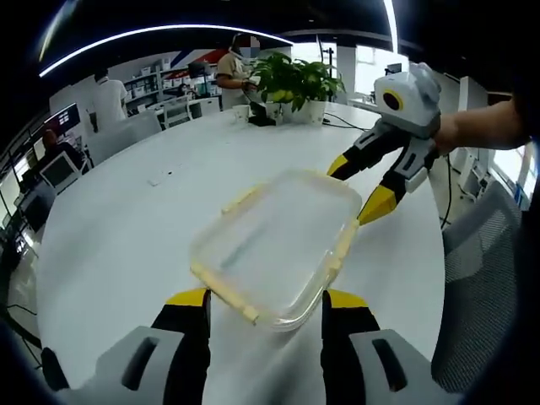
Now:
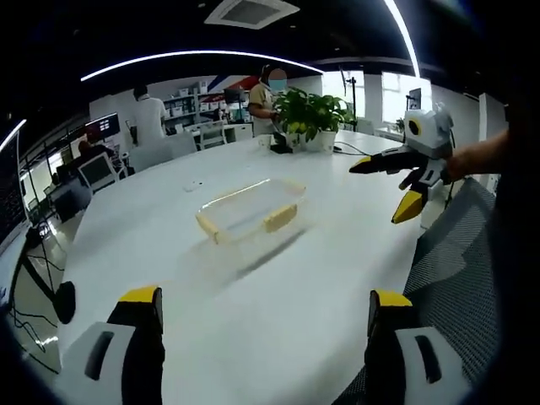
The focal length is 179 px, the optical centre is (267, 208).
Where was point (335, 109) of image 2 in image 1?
[326, 77]
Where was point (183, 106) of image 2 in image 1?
[145, 86]
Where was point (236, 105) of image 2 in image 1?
[201, 80]
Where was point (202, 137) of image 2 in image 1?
[166, 116]
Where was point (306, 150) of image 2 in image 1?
[291, 122]
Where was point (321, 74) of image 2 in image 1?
[291, 46]
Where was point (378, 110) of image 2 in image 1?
[351, 81]
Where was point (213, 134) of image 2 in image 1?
[177, 111]
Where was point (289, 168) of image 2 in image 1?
[280, 144]
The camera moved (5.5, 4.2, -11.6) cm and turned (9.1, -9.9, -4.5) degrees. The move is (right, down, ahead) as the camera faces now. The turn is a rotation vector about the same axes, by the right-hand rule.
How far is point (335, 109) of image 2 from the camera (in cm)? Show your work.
Match in image 1: (326, 77)
Lens distortion: too large to triangulate
Depth ≈ 67.5 cm
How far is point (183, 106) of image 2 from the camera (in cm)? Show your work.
Match in image 1: (145, 86)
Lens distortion: too large to triangulate
Depth ≈ 458.7 cm
